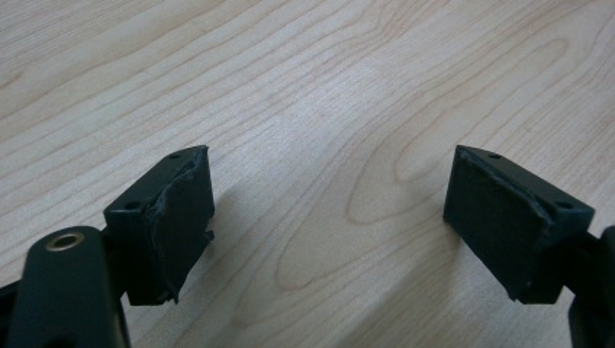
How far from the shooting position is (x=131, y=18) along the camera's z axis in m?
0.138

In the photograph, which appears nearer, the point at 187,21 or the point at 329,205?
the point at 329,205

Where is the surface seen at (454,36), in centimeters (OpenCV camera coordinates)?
(6.4, -5.9, 13.5)

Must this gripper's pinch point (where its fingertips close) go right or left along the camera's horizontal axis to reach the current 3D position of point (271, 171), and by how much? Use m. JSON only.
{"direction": "left", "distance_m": 0.022}

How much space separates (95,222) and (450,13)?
16.4 cm

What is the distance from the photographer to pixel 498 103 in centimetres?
12.0

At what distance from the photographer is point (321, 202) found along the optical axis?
0.338 ft

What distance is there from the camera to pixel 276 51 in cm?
13.1

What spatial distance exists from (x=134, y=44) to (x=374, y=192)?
4.58 inches

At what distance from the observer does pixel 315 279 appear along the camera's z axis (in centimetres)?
9.3

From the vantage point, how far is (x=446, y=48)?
0.132 metres

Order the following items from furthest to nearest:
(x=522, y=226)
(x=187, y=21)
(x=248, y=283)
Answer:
(x=187, y=21) > (x=248, y=283) > (x=522, y=226)

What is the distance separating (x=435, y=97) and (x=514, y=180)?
0.061m

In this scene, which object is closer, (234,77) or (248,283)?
(248,283)

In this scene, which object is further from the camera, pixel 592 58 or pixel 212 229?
pixel 592 58

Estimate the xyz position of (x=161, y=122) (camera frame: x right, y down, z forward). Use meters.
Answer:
(-0.054, -0.019, 0.116)

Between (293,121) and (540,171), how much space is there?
0.088 m

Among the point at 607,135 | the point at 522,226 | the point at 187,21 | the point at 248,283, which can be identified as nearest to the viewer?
the point at 522,226

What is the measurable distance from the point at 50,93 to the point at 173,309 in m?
0.098

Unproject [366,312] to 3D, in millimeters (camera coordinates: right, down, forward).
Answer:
(17, 39, 89)

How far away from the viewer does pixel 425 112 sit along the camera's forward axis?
0.388 ft

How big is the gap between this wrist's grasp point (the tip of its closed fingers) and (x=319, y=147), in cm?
1.3

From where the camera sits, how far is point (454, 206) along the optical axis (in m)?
0.090

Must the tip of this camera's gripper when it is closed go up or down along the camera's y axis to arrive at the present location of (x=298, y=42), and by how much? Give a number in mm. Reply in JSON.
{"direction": "up", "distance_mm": 58}

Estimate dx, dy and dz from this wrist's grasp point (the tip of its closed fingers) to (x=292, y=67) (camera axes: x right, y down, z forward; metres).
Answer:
(-0.016, -0.045, 0.015)

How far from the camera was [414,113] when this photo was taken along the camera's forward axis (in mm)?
118

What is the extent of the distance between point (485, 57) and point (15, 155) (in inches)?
7.18
